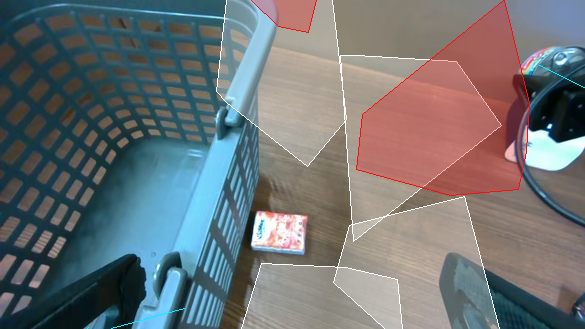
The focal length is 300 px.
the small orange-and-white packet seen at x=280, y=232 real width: 2.8 inches
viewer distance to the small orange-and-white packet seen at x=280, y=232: 16.1 inches
